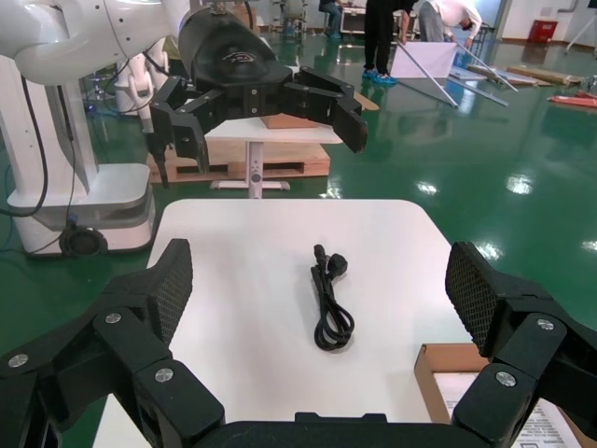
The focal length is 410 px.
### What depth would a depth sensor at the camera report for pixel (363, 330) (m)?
0.591 meters

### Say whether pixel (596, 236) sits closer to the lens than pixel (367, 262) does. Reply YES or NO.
NO

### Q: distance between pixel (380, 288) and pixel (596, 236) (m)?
2.088 meters

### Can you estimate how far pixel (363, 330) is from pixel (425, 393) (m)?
0.124 meters

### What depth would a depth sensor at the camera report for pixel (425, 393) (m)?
0.498 meters

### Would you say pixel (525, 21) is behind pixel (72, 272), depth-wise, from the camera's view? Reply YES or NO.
YES

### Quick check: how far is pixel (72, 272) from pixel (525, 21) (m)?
7.081 meters

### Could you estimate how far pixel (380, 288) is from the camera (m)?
0.664 meters

